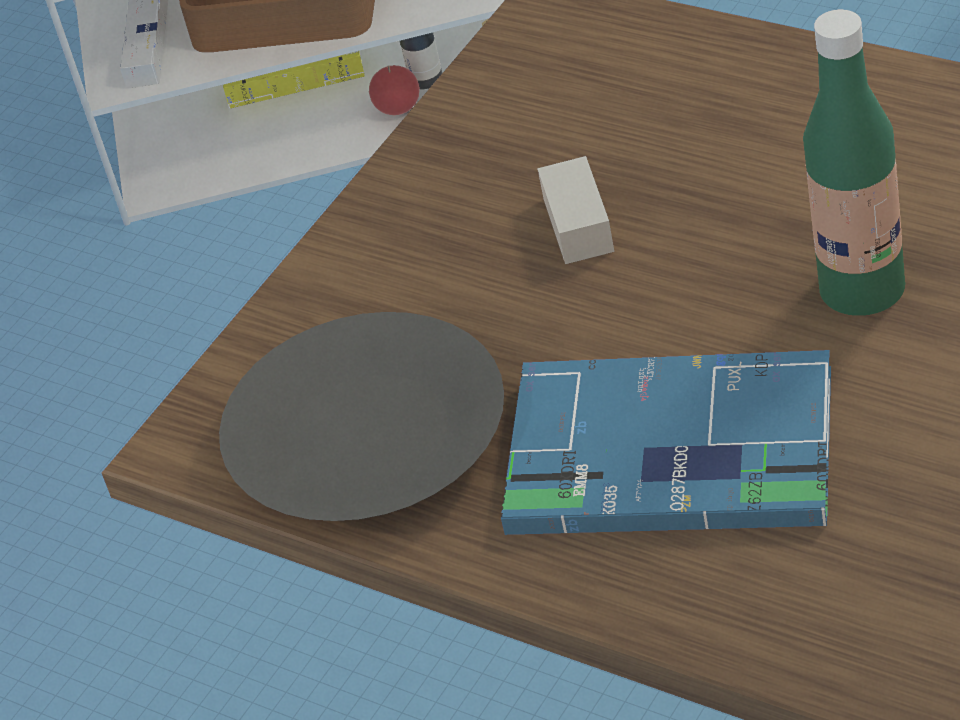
the camera and the block located at column 576, row 210 more than 0.8 m apart? (yes/no) Yes
Estimate how far the book located at column 670, row 444 lies from the bottle located at column 852, row 177 in the physical scene. Give it in meters. Tell me briefly. Close to 0.2 m.
How distant is the plate located at column 361, row 416 from the block located at column 576, row 210 (meters)? Tell me briefly. Around 0.2 m, point to point.
Order the spot at pixel column 567, row 525 and the spot at pixel column 108, row 703 by distance to the camera: which is closest? Tell me briefly. The spot at pixel column 567, row 525 is the nearer one.
What's the depth of the book located at column 670, row 444 in this frame (meters)? Tell me briefly. Looks like 1.7 m.
Range to the spot at pixel column 695, row 23 (meters)? Tell me briefly. The depth is 2.1 m.
